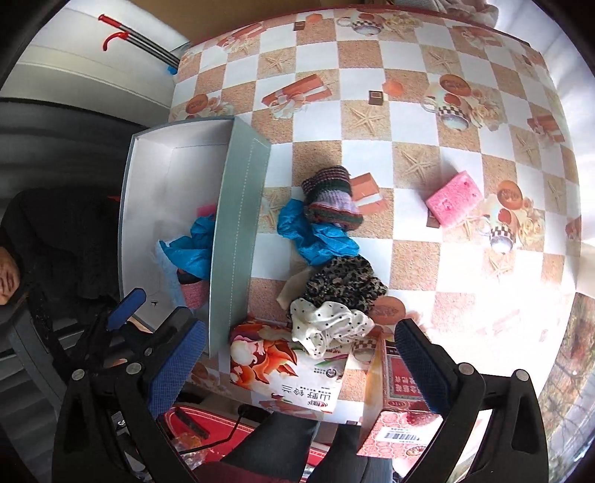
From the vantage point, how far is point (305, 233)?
257mm

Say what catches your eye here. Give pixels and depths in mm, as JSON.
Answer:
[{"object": "striped hat", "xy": [331, 197], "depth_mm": 235}, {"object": "pink sponge", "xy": [454, 197], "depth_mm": 220}, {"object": "table", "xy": [372, 67], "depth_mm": 238}]

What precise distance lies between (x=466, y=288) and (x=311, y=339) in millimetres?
215

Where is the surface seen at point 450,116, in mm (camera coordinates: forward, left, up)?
(219, -206, 187)

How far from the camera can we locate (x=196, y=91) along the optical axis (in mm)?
319

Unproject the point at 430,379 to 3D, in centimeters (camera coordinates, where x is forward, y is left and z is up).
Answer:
(6.9, -5.1, -4.9)

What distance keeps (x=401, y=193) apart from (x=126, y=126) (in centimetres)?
130.3

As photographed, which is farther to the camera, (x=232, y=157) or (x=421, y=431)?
(x=232, y=157)

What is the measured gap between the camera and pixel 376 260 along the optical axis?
10.89 inches

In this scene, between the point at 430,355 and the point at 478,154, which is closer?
the point at 430,355

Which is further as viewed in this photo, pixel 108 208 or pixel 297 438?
pixel 108 208

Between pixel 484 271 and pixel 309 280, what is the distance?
0.782 feet

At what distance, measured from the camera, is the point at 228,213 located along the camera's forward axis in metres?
0.236

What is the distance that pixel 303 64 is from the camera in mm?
263

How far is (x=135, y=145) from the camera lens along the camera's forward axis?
0.260 metres

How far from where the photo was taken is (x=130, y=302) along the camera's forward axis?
0.619ft

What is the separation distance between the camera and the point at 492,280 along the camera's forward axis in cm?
23.1

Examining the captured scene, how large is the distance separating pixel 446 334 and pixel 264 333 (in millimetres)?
254
